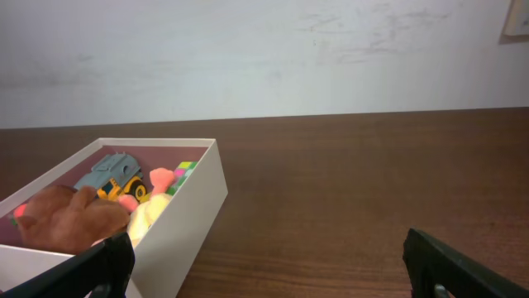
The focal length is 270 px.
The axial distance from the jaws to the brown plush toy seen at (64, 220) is 0.14 m.
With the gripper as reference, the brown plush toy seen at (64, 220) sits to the left.
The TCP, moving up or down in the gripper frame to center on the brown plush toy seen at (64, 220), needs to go 0.11 m down.
